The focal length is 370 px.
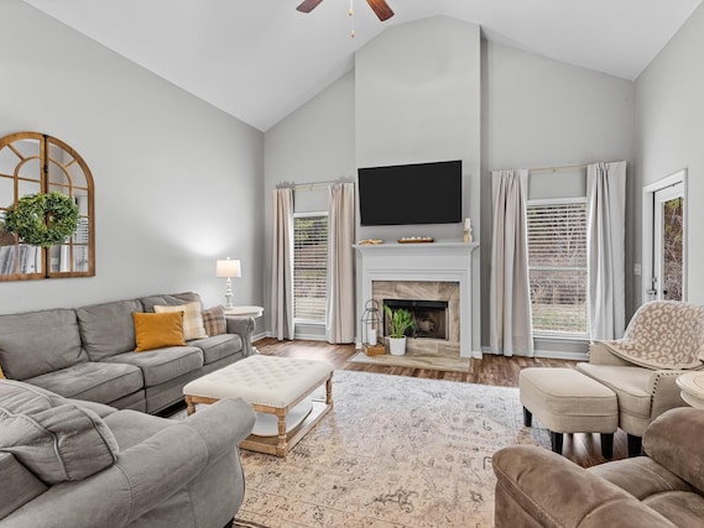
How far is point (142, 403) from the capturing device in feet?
9.82

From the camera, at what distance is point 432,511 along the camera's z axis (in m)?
1.93

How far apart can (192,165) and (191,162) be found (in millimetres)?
33

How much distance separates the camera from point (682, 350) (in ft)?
8.38

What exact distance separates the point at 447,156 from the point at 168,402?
13.6ft

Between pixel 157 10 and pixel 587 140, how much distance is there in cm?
493

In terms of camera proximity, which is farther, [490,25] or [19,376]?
[490,25]

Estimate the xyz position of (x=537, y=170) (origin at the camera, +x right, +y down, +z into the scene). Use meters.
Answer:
(2.40, -1.21, 4.69)

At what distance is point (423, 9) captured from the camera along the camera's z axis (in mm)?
4707

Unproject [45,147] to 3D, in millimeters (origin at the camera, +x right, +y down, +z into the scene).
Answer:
(-2573, -978, 3209)

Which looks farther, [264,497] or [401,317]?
[401,317]

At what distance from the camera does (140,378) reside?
2963 mm

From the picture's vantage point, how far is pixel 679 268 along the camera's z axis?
3493 mm

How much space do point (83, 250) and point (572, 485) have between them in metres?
4.05

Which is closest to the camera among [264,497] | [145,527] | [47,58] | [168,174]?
[145,527]

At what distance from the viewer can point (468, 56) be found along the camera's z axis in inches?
186

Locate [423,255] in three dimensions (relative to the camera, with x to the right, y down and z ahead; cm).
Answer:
(96, -12, 487)

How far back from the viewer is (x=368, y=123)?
17.1 feet

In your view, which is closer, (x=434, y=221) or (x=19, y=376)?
(x=19, y=376)

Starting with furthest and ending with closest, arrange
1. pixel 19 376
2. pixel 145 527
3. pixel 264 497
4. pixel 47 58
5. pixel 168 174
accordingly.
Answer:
pixel 168 174 > pixel 47 58 > pixel 19 376 > pixel 264 497 > pixel 145 527

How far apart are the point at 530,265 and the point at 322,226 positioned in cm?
306

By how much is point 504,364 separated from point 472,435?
2035 millimetres

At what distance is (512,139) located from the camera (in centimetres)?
482
